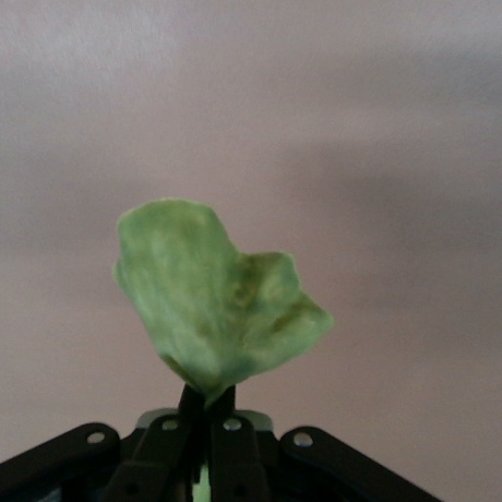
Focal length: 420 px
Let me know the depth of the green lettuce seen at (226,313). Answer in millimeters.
~141 mm

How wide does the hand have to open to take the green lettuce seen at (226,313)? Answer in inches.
~1.9 in

